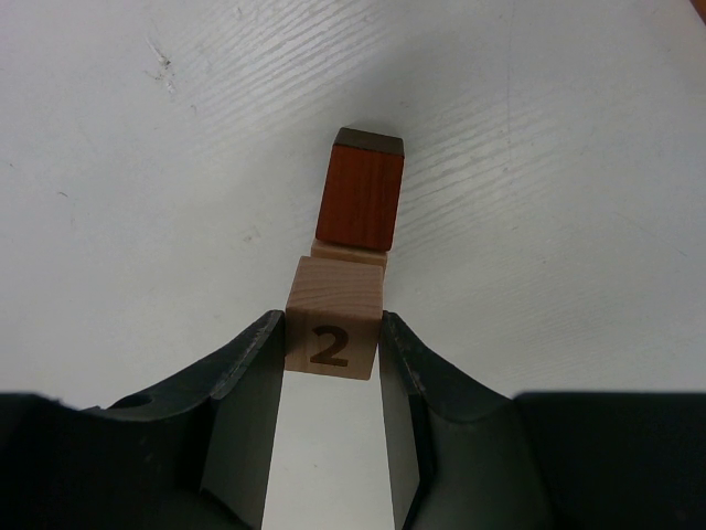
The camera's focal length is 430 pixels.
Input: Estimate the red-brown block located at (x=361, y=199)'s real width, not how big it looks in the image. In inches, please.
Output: approximately 1.1 inches
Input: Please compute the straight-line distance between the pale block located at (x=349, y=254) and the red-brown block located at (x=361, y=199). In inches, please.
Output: approximately 0.9 inches
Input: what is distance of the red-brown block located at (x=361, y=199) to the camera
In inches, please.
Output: approximately 6.6 inches
